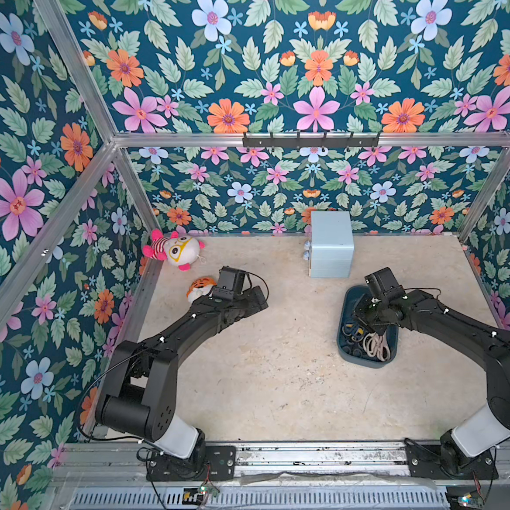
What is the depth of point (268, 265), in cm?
114.5
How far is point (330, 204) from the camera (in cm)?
116.2
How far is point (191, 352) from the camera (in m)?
0.56
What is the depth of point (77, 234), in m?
0.84
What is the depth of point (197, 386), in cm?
87.3
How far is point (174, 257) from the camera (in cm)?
108.6
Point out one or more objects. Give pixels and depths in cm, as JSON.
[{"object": "pink white plush toy", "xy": [182, 251], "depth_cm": 108.8}]
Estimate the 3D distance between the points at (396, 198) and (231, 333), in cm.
73.9
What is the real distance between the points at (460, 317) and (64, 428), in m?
0.94
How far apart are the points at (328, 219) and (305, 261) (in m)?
0.18
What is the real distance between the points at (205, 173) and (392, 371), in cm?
84.7
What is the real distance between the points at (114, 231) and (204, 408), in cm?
60.9
